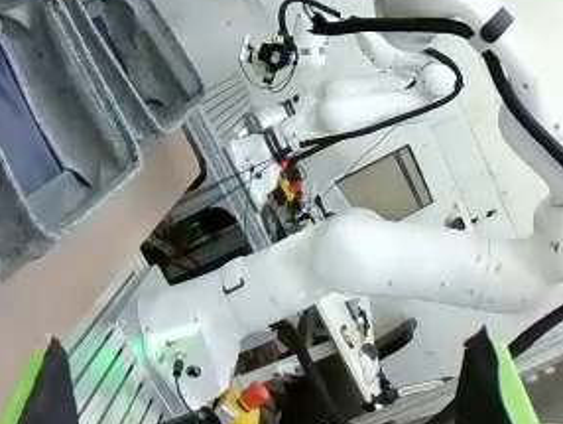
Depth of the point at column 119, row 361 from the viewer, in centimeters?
95.6
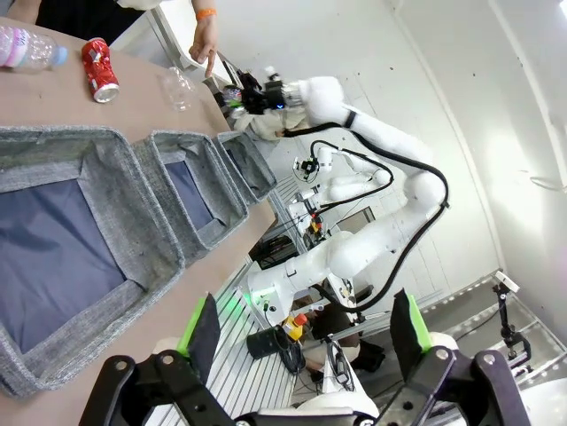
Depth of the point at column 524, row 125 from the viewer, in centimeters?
192.4
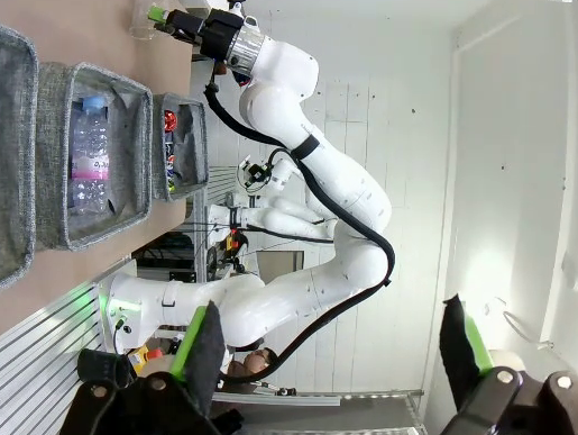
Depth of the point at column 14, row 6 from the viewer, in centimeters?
34.9
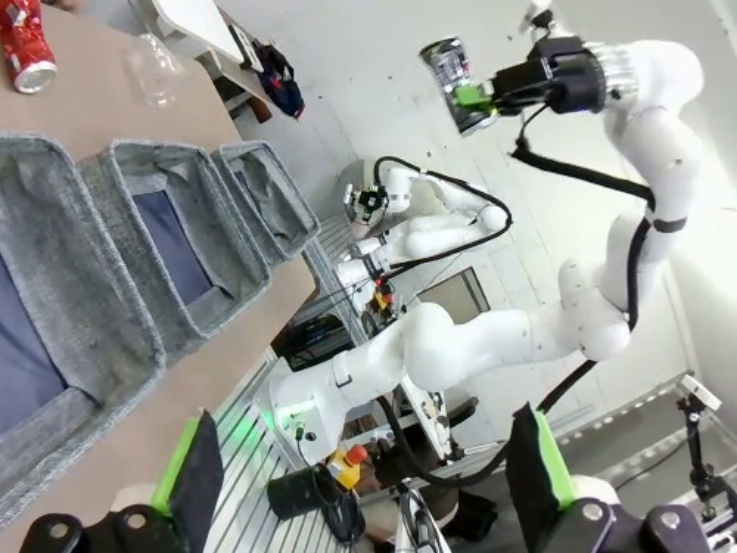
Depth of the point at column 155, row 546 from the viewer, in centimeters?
8.9
